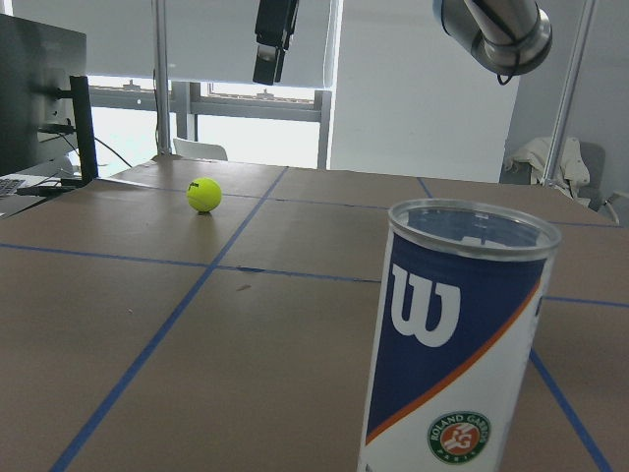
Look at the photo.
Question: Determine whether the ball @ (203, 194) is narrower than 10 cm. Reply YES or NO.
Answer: YES

